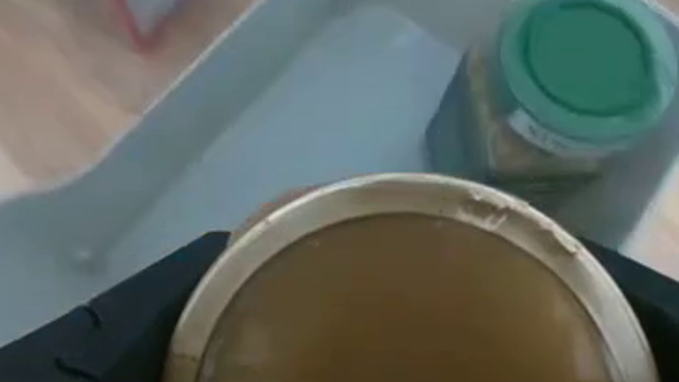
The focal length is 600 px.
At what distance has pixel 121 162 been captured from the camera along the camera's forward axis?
0.647 feet

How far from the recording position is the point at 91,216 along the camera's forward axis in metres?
0.205

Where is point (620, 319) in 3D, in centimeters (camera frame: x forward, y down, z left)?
(7.4, 1.6, -3.4)

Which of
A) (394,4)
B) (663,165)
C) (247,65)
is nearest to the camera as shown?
(663,165)

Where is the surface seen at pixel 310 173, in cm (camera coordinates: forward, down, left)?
(24.4, -0.7, 1.2)

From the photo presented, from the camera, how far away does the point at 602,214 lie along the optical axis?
0.181m

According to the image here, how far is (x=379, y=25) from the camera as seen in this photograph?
0.262 m

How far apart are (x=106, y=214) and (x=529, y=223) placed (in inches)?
6.82

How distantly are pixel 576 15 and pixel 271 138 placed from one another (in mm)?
133

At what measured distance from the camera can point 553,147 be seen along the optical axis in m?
0.151

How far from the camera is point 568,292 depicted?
7.4cm

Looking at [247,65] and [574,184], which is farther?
[247,65]

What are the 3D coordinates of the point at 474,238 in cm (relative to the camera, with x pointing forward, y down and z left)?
(7.4, 0.6, -1.7)

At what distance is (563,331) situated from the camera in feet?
0.241

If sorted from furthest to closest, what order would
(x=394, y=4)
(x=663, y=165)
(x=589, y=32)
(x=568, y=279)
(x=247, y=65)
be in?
(x=394, y=4) > (x=247, y=65) > (x=663, y=165) > (x=589, y=32) > (x=568, y=279)

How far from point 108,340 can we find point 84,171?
0.130m

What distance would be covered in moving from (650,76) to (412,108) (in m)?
0.118

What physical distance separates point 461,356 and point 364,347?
0.038 feet

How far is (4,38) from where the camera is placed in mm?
253

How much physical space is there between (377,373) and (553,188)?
120mm

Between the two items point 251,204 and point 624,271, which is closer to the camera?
point 624,271

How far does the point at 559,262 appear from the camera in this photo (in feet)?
0.243
